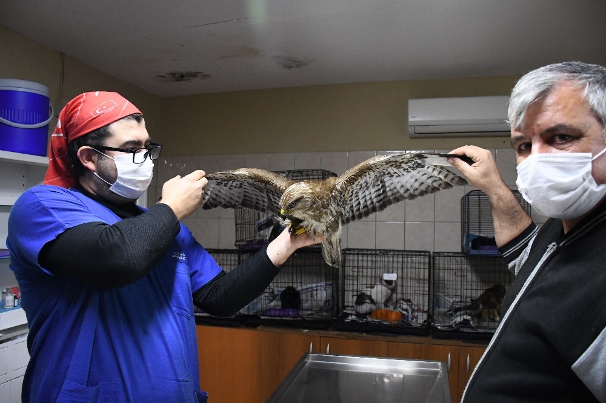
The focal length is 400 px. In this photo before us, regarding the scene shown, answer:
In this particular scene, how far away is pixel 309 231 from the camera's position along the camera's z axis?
5.25ft

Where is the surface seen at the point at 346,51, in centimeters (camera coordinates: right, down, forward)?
(34, -115, 308)

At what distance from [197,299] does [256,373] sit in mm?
1903

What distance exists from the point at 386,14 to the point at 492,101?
137 centimetres

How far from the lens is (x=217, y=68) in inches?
137

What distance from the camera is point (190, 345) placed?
132 centimetres

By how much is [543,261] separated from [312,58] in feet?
8.75

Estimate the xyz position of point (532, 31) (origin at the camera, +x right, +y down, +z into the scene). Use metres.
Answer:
(1.55, -1.15, 2.72)

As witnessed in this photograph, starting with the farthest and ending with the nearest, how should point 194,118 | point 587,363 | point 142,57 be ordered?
1. point 194,118
2. point 142,57
3. point 587,363

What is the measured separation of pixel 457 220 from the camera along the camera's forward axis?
3574 mm

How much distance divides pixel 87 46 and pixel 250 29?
1314 millimetres

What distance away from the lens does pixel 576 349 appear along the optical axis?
2.57ft

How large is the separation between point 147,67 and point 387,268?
2.72 m

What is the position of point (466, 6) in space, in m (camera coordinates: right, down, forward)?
(0.97, -1.16, 2.40)

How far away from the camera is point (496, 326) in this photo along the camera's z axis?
295 cm

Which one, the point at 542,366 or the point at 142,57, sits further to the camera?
the point at 142,57

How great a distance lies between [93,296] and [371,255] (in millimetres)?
2607

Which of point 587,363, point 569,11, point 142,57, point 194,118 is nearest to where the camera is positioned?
point 587,363

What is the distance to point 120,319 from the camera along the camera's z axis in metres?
1.16

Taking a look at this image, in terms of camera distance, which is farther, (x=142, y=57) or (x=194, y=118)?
(x=194, y=118)

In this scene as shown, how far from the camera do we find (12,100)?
221 centimetres

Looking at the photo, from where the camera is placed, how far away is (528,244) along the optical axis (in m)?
1.27

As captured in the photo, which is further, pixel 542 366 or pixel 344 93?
pixel 344 93
